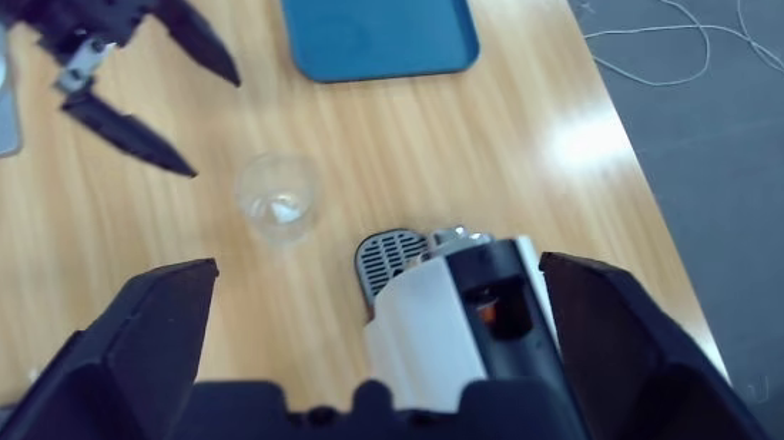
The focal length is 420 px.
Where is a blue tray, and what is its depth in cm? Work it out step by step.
Location: (367, 19)
Endpoints: (287, 23), (467, 9)
Size in the image = √((467 − 287)² + (23 − 9)²) = 181 px
Actual size ≈ 23.5 cm
Distance = focal length × actual size ÷ size in the image = 420 × 23.5 ÷ 181 = 54.5 cm
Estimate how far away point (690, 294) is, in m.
0.526
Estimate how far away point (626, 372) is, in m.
0.082
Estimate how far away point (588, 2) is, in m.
1.579
